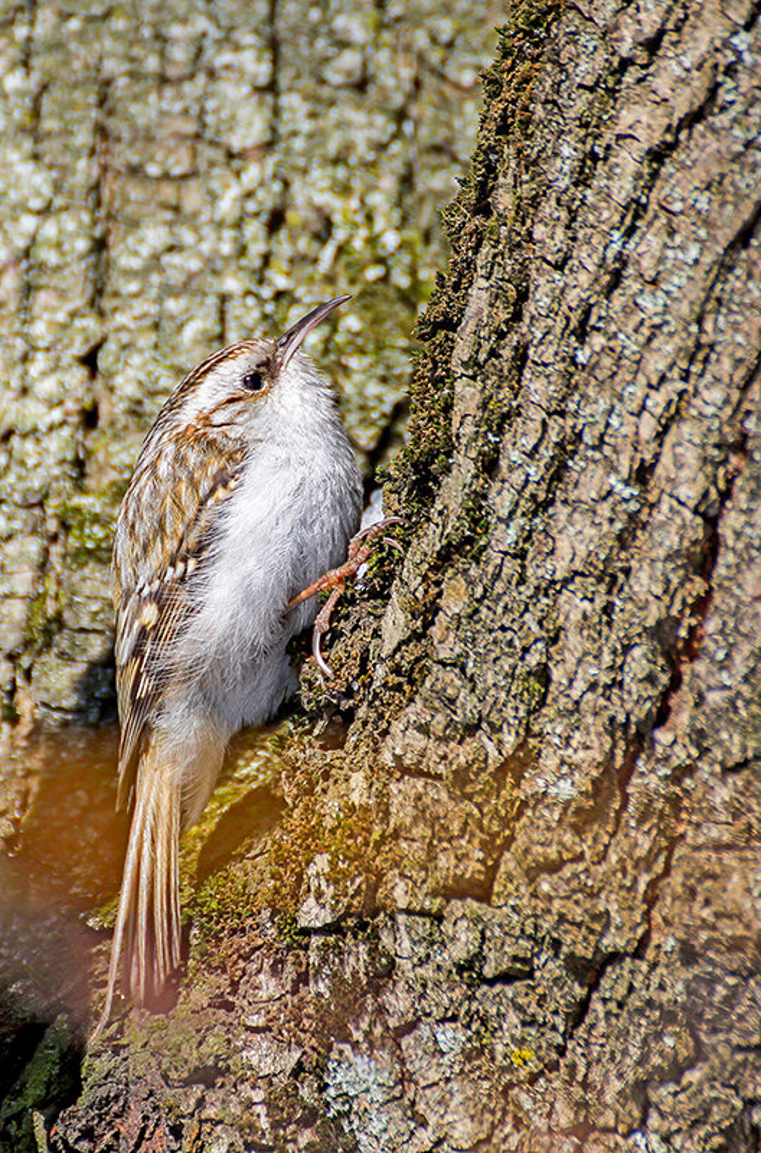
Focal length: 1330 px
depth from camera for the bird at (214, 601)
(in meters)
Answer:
About 0.210 m.
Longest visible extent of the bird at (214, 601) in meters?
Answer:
About 0.120 m.
